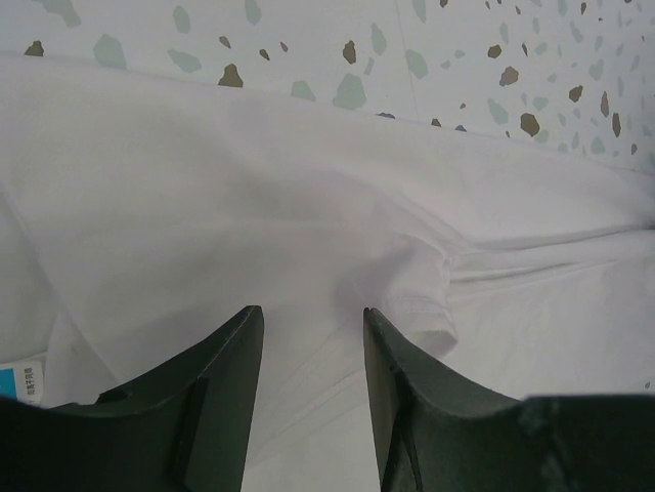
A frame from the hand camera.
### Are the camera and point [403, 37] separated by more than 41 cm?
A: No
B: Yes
A

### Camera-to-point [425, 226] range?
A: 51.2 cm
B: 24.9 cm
B

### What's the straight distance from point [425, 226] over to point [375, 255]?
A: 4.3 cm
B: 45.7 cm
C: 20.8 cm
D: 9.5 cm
A

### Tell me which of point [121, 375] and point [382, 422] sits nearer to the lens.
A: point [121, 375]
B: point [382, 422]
B

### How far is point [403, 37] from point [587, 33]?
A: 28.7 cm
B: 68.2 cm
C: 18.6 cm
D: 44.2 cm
C

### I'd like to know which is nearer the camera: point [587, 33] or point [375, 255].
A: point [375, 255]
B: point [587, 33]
A

